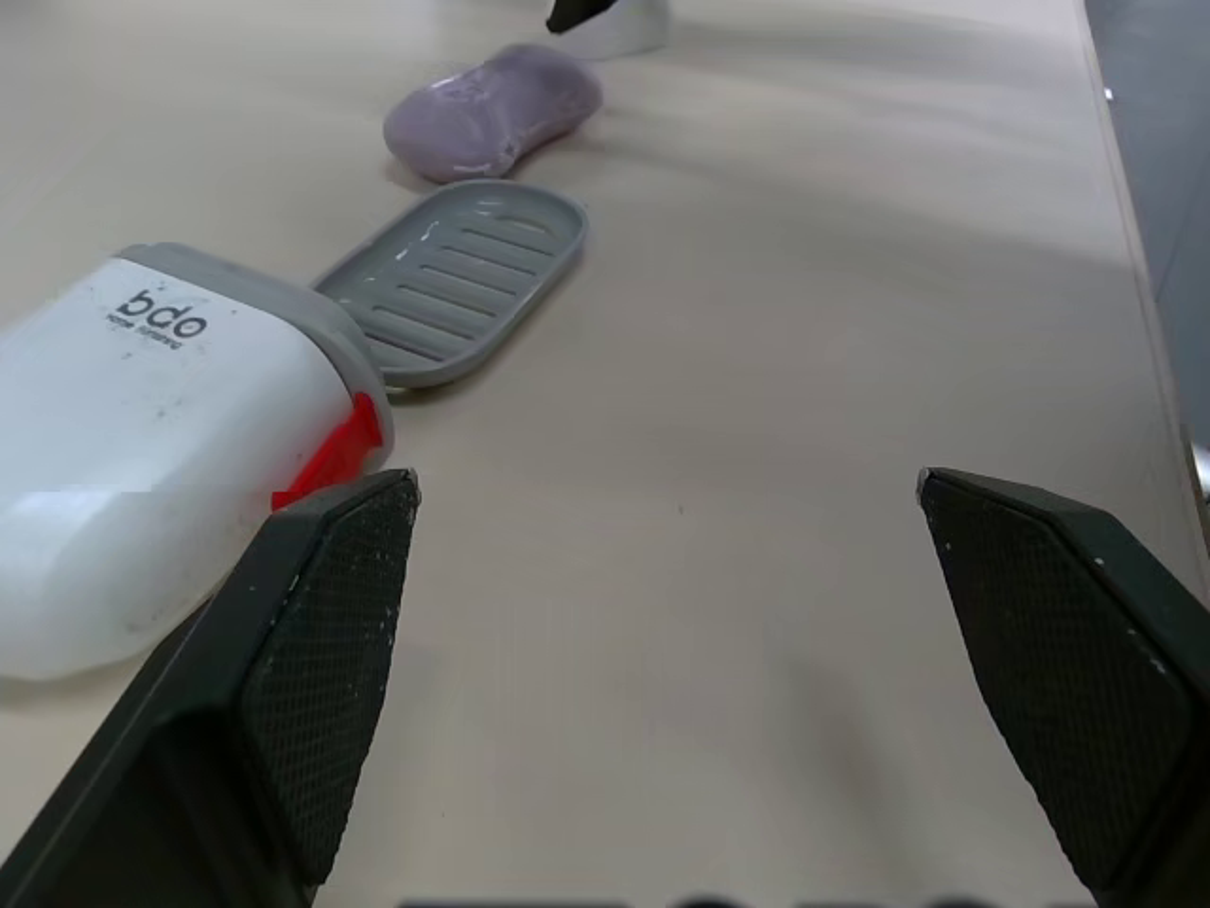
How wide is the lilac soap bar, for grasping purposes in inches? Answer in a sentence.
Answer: In reality, the lilac soap bar is 1.4 in wide.
